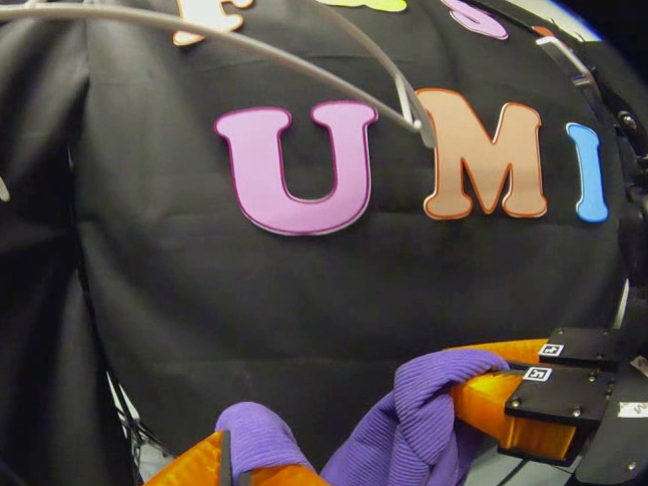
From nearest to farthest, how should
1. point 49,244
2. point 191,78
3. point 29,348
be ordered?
point 29,348
point 49,244
point 191,78

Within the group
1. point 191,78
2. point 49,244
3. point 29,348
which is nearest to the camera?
point 29,348

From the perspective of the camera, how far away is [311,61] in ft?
1.763

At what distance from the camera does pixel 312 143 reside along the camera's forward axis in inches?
23.48

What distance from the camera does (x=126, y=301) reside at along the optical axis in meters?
0.557

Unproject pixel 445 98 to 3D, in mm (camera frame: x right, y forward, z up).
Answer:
(243, 515, 304)

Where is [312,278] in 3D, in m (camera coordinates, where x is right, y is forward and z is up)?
(-0.019, 0.582, -0.072)

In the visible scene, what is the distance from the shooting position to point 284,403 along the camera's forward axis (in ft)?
1.894

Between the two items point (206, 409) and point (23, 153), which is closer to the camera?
point (23, 153)

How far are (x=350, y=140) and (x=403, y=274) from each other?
29.1 centimetres

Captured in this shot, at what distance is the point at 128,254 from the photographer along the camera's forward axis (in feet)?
1.837

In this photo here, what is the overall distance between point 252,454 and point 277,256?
0.498 metres

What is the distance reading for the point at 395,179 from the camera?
1.878 feet

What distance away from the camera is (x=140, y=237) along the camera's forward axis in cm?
55.6

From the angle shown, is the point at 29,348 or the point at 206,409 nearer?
the point at 29,348

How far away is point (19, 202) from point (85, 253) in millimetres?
214

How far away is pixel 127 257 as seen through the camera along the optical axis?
0.560 m

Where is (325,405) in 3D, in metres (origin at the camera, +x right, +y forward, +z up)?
(0.020, 0.583, -0.372)

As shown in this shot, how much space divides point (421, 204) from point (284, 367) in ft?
1.420

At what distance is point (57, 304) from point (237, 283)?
0.370 m

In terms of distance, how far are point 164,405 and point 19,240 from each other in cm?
51.0

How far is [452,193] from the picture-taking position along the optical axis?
55.7 cm
